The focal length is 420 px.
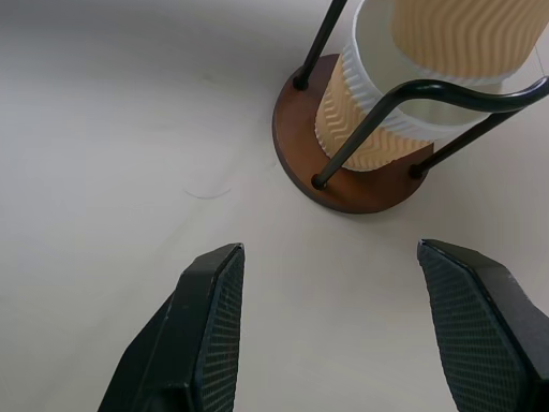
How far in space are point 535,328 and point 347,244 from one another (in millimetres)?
191

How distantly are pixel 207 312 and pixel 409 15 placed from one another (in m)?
0.140

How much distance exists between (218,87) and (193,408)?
224 millimetres

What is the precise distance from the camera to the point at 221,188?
247 millimetres

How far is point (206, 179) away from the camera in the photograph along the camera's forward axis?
24.5cm

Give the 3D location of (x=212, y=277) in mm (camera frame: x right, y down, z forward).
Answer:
(-11, 13, 79)

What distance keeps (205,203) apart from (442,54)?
5.70 inches

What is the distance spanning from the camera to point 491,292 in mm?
71

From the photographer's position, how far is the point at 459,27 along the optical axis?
14.4 centimetres

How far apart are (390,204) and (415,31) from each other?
11.9 cm

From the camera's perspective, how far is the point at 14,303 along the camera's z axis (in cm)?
21.1

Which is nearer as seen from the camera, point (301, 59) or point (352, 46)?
point (352, 46)

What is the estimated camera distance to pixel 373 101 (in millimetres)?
179

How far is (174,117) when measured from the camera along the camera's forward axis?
0.249 metres

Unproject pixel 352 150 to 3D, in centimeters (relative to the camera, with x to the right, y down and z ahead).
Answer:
(3.6, -2.5, 19.3)

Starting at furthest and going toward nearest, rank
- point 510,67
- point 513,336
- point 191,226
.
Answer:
point 191,226 → point 510,67 → point 513,336

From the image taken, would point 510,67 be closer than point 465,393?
No

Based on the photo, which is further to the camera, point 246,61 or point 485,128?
point 246,61

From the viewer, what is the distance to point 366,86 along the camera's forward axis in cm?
17.7

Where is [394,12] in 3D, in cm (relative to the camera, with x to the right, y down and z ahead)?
(4.9, -8.0, 17.1)

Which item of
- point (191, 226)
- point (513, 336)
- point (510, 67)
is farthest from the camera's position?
point (191, 226)

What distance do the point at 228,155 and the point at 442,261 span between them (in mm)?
179

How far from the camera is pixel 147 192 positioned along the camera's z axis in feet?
0.774
